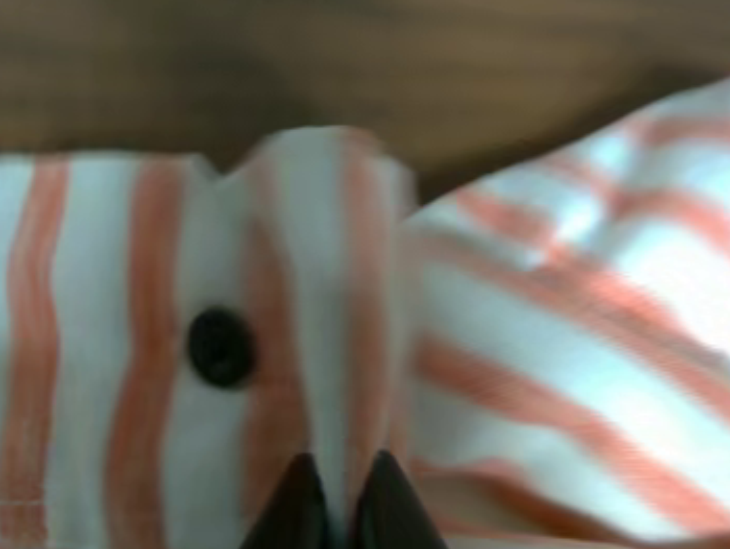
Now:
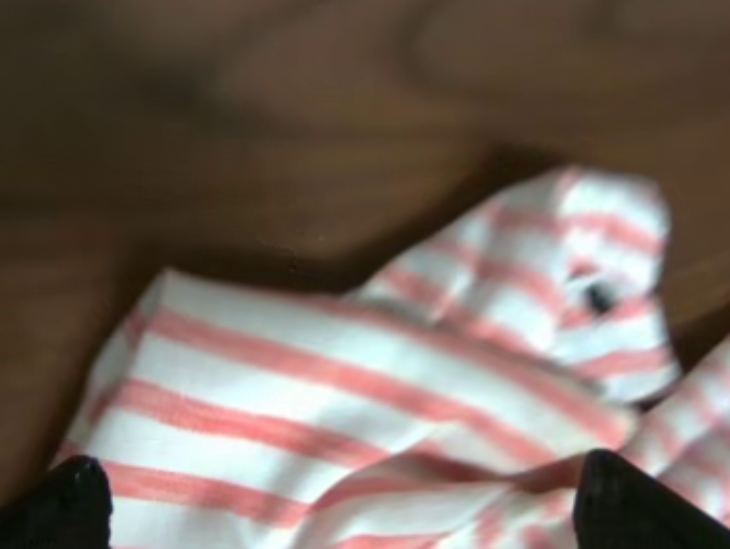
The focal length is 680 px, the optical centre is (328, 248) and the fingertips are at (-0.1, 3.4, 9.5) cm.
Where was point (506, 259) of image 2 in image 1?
[661, 182]
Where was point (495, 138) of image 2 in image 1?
[646, 47]
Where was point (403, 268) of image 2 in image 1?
[494, 187]
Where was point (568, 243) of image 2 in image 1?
out of view
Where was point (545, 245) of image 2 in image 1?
[728, 168]
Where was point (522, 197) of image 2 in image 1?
[692, 103]
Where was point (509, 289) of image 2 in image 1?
[665, 230]
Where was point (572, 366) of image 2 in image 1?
out of view
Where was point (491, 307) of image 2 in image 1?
[632, 258]
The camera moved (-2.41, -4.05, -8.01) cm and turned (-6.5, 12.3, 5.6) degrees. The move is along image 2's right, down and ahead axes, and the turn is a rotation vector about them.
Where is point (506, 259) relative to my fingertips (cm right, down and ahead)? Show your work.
Same point in image 1: (661, 182)
Lens distortion: small
Corrected for the turn = (661, 182) rotated by (6.5, -12.3, -5.6) degrees = (489, 87)
Parallax in y = 87 − 259 = -172 px
Pixels from centre = 87 − 248 = -161 px
Depth = (focal length × move down − pixels from centre × move ahead) / parallax = (680 × (-4.05) − (-161) × (-8.01)) / (-172) = (-2754 − 1289.61) / (-172) = -4043.61 / (-172) = 23.5 cm
Right of the camera = (x − centre x) × depth / focal length = (506 − 328) × 23.5 / 680 = 6.2 cm
Down from the camera = (y − centre y) × depth / focal length = (259 − 248) × 23.5 / 680 = 0.4 cm
Offset = (right, down, depth) − fingertips = (6.2, 0.4, 23.5) − (-0.1, 3.4, 9.5) = (6.3, -3.0, 14.0) cm
Between the fingers? no
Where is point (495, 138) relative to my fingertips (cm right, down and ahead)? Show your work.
Same point in image 1: (646, 47)
Lens distortion: small
Corrected for the turn = (646, 47) rotated by (6.5, -12.3, -5.6) degrees = (468, -45)
Parallax in y = -45 − 138 = -183 px
Pixels from centre = -45 − 248 = -293 px
Depth = (focal length × move down − pixels from centre × move ahead) / parallax = (680 × (-4.05) − (-293) × (-8.01)) / (-183) = (-2754 − 2346.93) / (-183) = -5100.93 / (-183) = 27.9 cm
Right of the camera = (x − centre x) × depth / focal length = (495 − 328) × 27.9 / 680 = 6.9 cm
Down from the camera = (y − centre y) × depth / focal length = (138 − 248) × 27.9 / 680 = -4.5 cm
Offset = (right, down, depth) − fingertips = (6.9, -4.5, 27.9) − (-0.1, 3.4, 9.5) = (7.0, -7.9, 18.4) cm
Between the fingers? no
